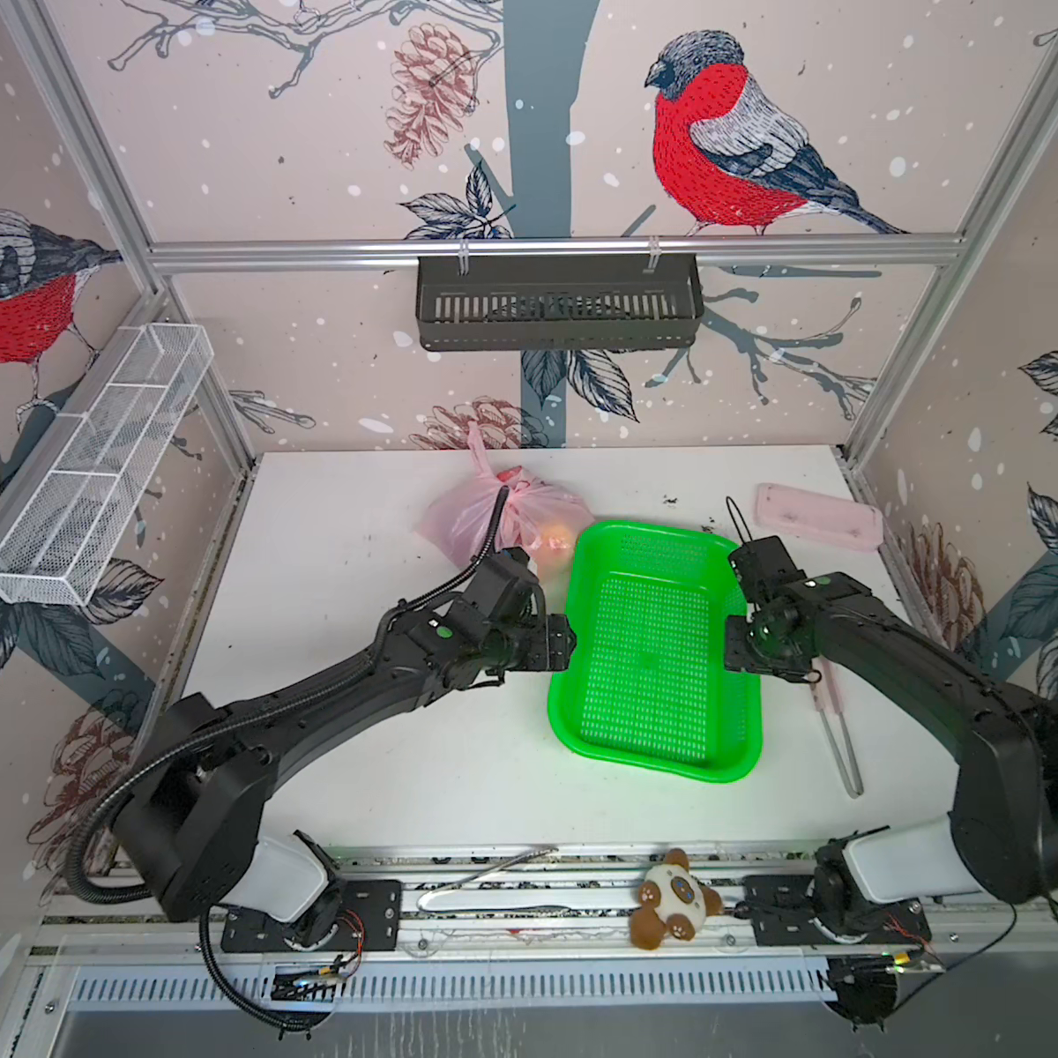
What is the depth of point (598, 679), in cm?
94.0
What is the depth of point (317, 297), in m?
1.038
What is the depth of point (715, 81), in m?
0.832
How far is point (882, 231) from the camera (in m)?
0.968
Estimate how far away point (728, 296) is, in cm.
105.3
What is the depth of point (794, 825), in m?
0.812
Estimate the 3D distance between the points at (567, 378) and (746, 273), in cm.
34.3
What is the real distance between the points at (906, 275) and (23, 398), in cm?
125.0
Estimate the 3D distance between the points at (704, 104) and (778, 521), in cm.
65.9
